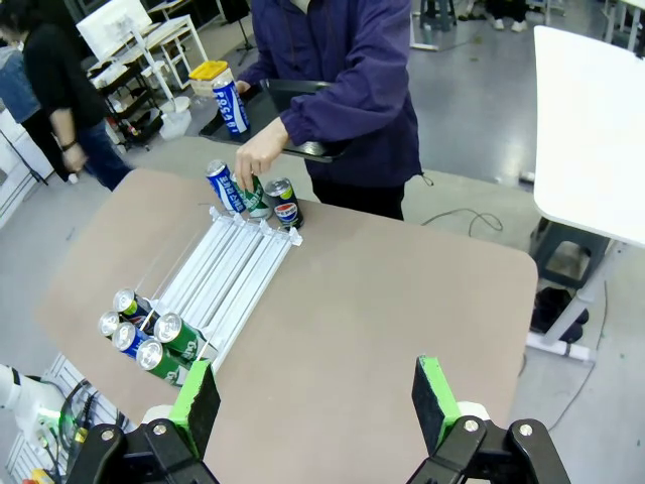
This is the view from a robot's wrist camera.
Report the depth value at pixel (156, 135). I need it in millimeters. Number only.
2833
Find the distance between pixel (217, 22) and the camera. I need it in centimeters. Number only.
444.2
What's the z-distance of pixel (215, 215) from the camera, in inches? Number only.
32.7
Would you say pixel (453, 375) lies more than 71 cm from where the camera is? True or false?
False.
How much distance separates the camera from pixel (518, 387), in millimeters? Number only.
1266
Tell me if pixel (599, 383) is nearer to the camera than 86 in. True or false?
True.
